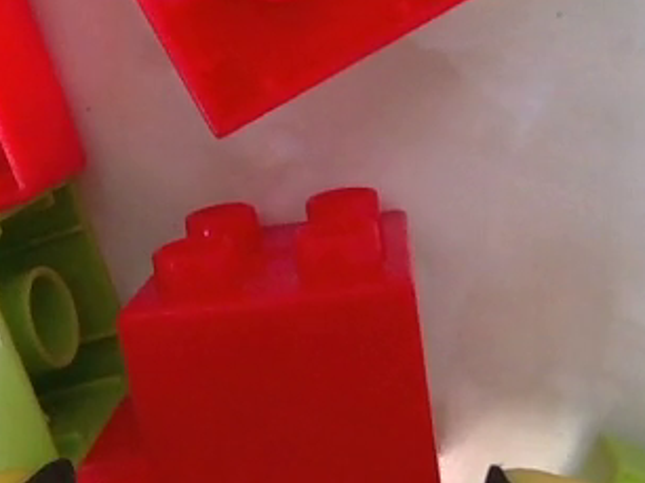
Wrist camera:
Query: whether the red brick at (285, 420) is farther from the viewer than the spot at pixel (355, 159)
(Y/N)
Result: N
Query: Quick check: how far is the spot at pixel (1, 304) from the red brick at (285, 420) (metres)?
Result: 0.035 metres
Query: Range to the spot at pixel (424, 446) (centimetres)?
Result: 9.0 centimetres
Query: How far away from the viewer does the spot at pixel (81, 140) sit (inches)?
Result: 4.5 inches
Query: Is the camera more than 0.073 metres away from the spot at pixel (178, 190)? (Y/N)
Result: Y
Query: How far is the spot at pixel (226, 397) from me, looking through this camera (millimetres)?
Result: 90 millimetres
